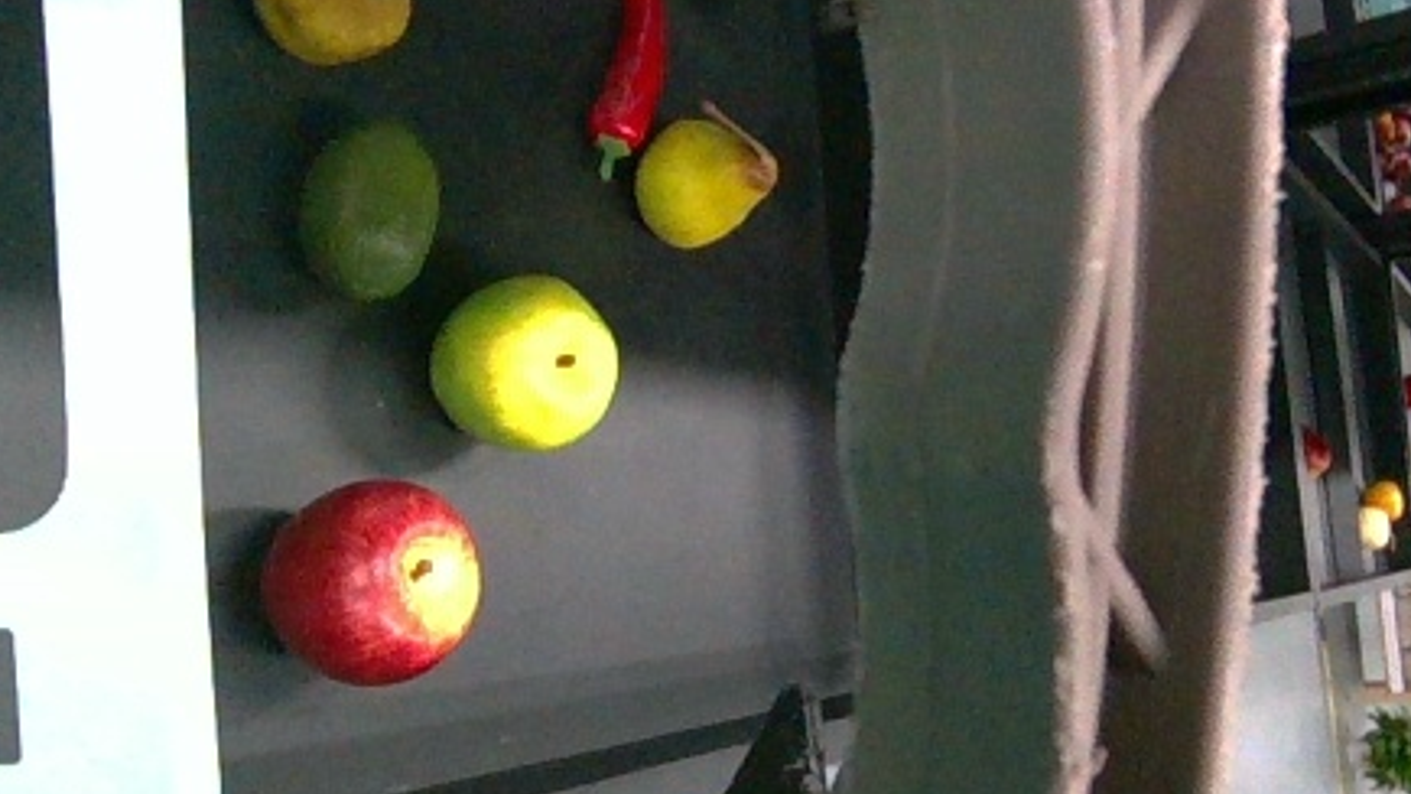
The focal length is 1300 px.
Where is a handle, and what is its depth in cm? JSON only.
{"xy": [1019, 317], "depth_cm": 6.4}
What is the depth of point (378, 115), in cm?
57.5
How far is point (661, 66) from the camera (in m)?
0.736
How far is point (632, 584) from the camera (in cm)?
69.0
